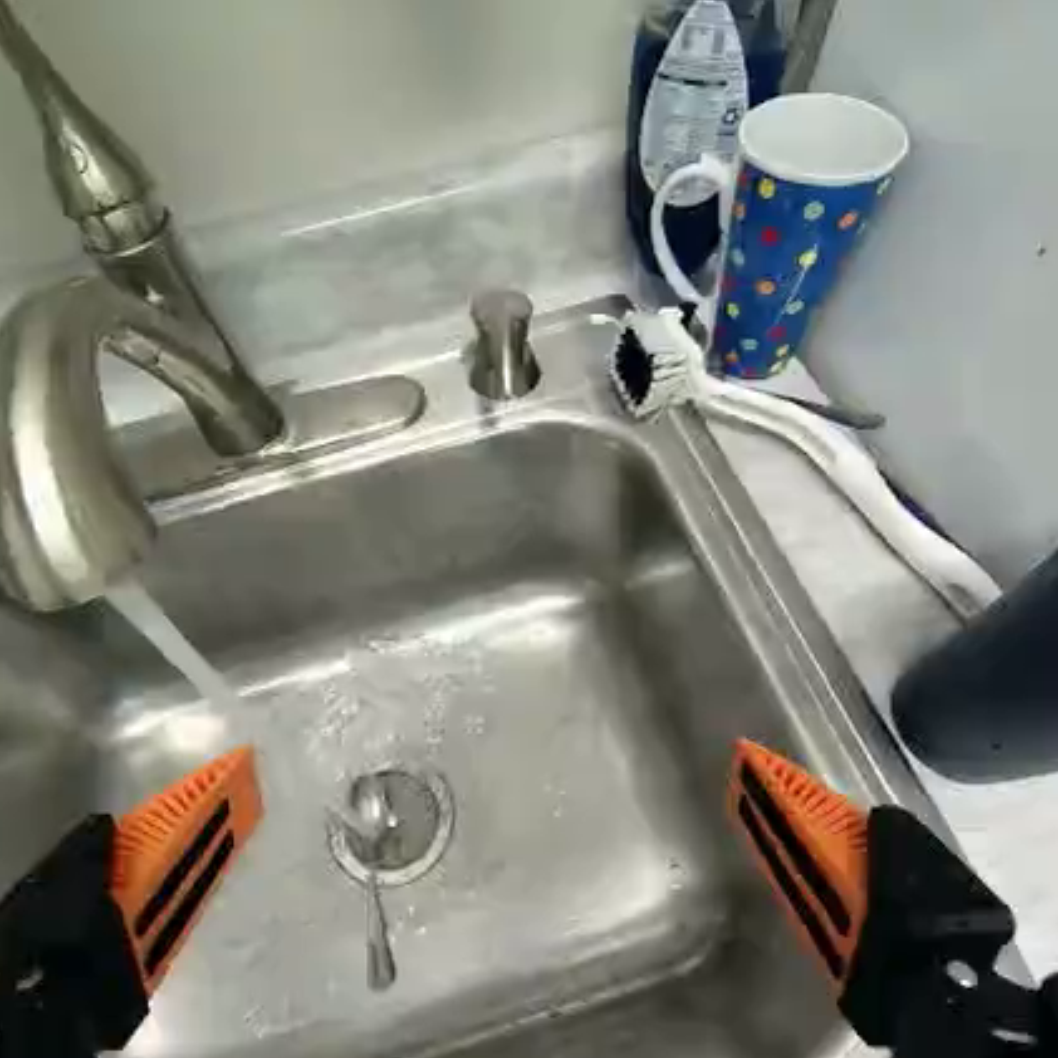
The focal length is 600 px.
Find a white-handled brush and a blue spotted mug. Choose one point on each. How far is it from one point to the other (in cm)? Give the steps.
White-handled brush: pixel (657, 365), depth ≈ 38.5 cm
Blue spotted mug: pixel (820, 154), depth ≈ 32.2 cm
Offset across the image ≈ 11.7 cm
Depth offset = 38.5 − 32.2 = 6.3 cm
Distance = √(offset across the image² + depth offset²) = √(11.7² + 6.3²) = 13.3 cm
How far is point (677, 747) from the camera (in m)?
0.488
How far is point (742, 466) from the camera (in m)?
0.400
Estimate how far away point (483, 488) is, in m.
0.472
